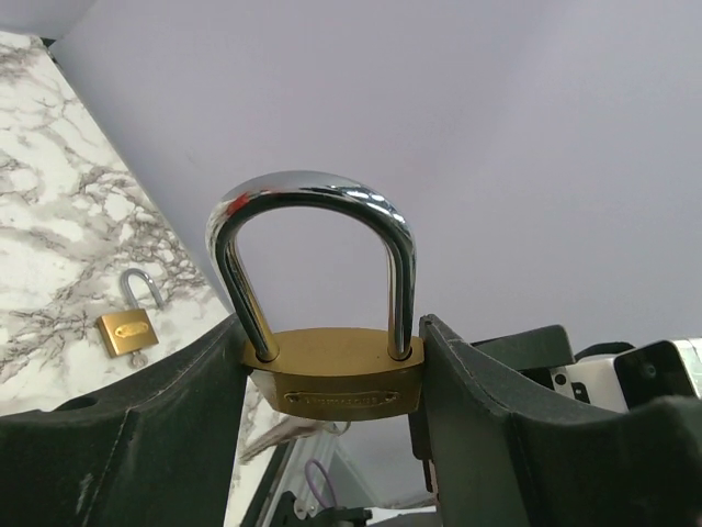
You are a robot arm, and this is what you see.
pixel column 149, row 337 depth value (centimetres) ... 53.9
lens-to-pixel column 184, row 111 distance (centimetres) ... 67.8
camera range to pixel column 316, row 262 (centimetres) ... 72.3
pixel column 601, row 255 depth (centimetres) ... 62.5
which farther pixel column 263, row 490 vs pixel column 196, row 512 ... pixel column 263, row 490
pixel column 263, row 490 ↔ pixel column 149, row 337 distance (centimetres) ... 27.4
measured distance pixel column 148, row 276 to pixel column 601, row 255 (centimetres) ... 65.5
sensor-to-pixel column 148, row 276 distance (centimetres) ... 60.6
